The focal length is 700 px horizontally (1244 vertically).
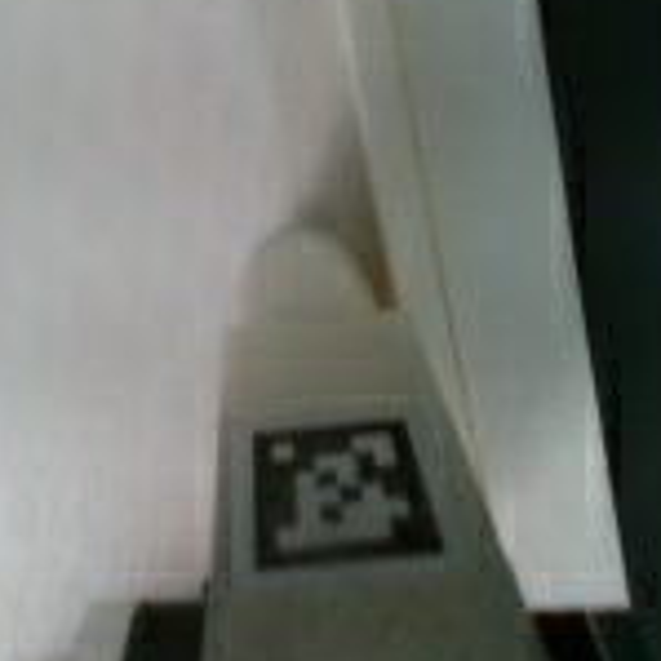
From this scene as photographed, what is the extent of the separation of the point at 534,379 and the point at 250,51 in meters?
0.061

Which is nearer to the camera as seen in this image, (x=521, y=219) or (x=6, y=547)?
(x=521, y=219)

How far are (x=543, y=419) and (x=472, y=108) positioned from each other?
34mm

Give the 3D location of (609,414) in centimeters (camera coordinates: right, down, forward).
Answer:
(6.0, 1.0, 15.3)

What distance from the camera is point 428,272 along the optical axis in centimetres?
11.6

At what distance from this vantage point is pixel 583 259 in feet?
0.479

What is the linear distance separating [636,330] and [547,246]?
0.045 meters

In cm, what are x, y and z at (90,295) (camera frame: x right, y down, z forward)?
(-4.7, -0.4, 13.6)

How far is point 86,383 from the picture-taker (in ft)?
0.458

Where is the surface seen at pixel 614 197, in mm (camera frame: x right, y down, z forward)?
(58, -15, 144)

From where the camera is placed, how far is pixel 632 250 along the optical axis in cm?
14.7

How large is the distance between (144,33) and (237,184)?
2.3 centimetres

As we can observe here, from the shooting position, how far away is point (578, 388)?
122 mm

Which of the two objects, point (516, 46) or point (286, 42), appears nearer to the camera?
point (516, 46)

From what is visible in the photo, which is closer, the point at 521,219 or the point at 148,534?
the point at 521,219

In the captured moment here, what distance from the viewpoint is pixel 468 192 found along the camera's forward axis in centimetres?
11.4

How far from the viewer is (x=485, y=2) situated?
0.108 m

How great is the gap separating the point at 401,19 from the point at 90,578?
3.62 inches

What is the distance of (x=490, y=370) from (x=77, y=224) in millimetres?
79

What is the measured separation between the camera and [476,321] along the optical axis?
118 mm

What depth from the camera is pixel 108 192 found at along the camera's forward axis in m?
0.133
